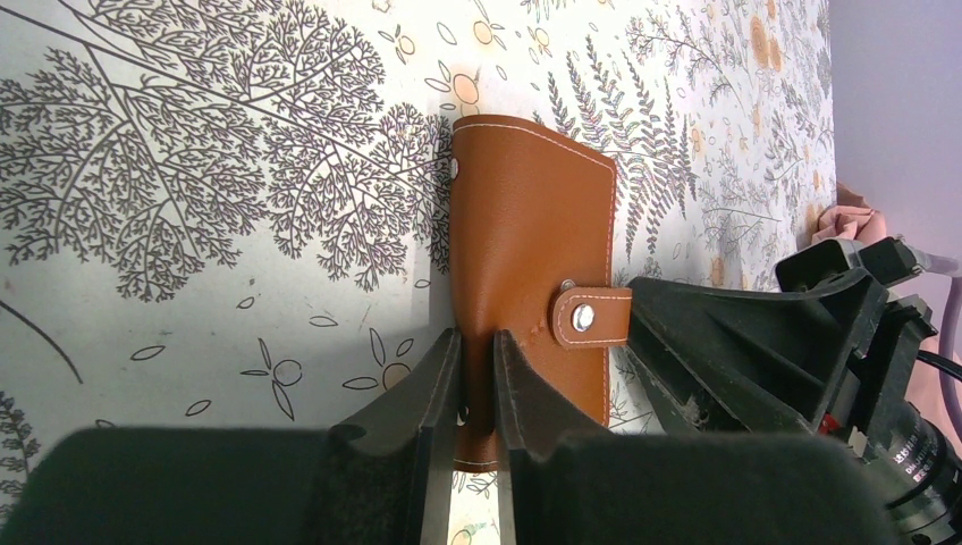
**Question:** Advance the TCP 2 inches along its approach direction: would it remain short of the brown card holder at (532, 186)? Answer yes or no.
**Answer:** No.

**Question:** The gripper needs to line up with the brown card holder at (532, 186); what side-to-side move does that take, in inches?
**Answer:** Right by 0.7 inches.

